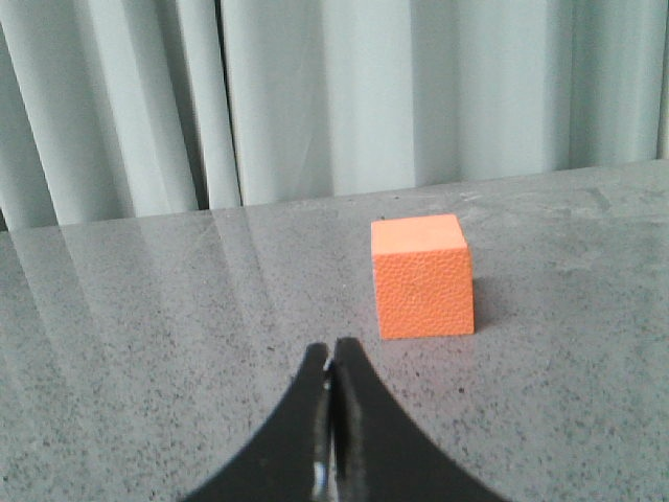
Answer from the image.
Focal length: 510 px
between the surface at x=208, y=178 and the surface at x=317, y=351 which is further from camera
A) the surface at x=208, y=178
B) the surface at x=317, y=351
A
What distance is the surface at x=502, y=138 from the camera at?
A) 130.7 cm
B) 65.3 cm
B
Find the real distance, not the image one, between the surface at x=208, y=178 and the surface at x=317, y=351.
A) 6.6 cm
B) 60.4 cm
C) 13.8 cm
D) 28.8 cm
B
